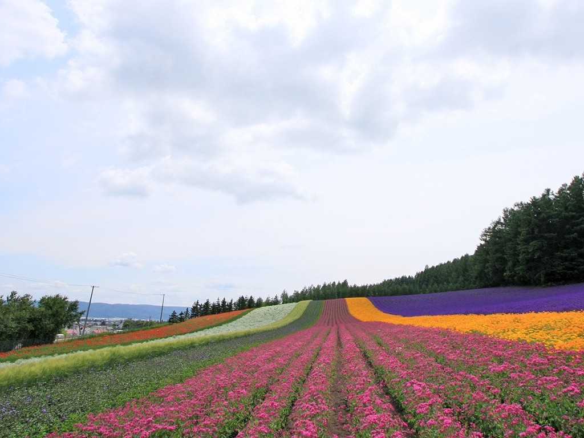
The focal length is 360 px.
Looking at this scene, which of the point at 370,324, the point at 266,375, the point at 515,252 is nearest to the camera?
the point at 266,375

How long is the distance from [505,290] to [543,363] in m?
46.6

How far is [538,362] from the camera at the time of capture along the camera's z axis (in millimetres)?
8058

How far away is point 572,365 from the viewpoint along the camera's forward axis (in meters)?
7.44

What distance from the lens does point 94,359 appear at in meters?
16.5

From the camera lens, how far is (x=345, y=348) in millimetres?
17485

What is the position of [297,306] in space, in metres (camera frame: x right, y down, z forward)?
(1.39, 17.45, 71.01)

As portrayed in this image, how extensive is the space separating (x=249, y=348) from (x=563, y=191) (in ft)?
168

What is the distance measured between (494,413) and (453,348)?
24.4ft

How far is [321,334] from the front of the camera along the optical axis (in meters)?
27.7

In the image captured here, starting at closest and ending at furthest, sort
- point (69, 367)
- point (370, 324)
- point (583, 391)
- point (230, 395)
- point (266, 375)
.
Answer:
point (583, 391), point (230, 395), point (266, 375), point (69, 367), point (370, 324)

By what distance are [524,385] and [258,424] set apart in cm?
530

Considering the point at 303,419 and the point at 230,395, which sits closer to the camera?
the point at 303,419

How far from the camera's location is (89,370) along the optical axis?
50.7 ft

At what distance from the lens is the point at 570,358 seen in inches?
318

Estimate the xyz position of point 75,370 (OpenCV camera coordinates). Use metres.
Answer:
(-8.34, 5.92, 14.80)

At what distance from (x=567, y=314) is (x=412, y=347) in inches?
350

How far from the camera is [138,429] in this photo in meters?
6.66

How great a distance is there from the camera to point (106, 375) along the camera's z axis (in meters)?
13.6

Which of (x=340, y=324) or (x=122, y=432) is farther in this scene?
(x=340, y=324)

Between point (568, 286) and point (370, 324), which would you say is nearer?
point (370, 324)

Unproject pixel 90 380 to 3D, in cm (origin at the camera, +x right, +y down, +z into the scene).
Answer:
(-670, 543, 1272)

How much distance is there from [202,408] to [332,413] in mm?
2965
